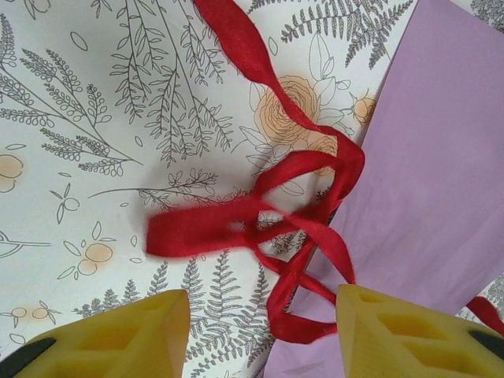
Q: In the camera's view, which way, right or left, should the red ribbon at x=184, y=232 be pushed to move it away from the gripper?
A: Left
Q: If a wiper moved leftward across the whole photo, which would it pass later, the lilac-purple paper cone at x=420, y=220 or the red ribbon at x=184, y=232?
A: The red ribbon
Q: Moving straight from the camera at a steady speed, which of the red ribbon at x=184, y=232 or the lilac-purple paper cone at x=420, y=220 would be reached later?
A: The lilac-purple paper cone
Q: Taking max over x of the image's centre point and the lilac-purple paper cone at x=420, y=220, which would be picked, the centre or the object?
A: The object
